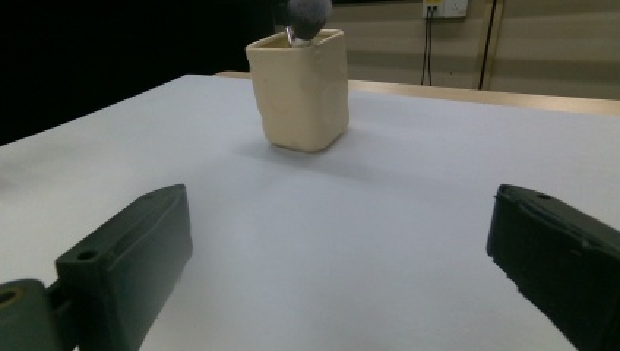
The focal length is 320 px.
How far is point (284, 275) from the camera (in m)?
0.210
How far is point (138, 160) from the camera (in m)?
0.381
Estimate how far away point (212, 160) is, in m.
0.354
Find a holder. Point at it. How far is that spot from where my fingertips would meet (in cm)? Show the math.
Where the fingertips would meet: at (334, 193), depth ≈ 11.2 cm
Holder: at (300, 88), depth ≈ 29.2 cm
Forward = object depth − fingertip depth = 29.2 − 11.2 = 18.0 cm
Right of the fingertips ≈ -1.7 cm
Down from the fingertips ≈ -8.6 cm
Distance = √(forward² + right² + down²) = √(18.0² + (-1.7)² + (-8.6)²) = 20.0 cm
